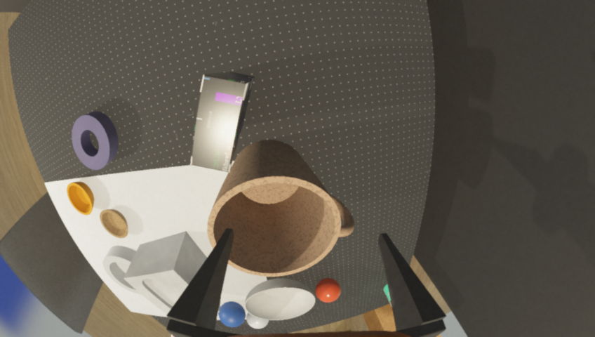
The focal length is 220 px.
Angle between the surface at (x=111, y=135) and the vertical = 1°
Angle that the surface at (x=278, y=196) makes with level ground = 0°
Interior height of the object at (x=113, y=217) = 1 centimeter
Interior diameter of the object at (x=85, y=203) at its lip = 4 centimeters
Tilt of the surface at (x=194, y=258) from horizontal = 90°
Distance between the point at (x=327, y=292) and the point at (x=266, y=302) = 11 centimeters
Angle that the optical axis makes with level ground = 63°
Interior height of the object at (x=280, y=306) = 4 centimeters
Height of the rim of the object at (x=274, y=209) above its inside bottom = 9 centimeters
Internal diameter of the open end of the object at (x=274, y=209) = 9 centimeters
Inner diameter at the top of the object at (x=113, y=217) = 4 centimeters
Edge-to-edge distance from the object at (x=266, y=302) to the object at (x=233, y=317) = 2 centimeters
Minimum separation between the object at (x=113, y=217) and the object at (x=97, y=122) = 6 centimeters
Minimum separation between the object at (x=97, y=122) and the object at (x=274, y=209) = 14 centimeters
